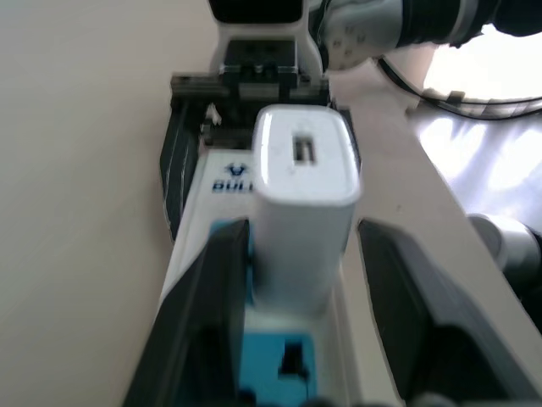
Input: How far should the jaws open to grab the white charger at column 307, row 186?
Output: 2.2 cm
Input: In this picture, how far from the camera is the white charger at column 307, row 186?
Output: 7.4 cm
